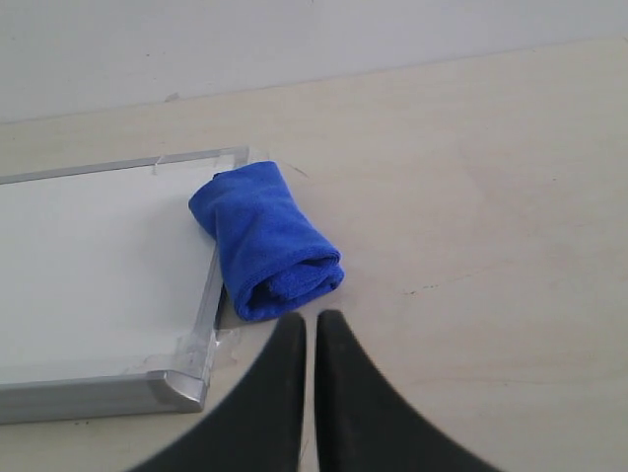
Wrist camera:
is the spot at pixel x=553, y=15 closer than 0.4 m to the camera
no

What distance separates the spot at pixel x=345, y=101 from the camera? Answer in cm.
around 58 cm

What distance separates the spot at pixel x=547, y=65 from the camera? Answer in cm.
around 58 cm

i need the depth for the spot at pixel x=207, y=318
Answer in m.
around 0.35 m

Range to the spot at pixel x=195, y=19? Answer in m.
around 0.60 m

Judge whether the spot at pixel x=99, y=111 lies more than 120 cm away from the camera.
no

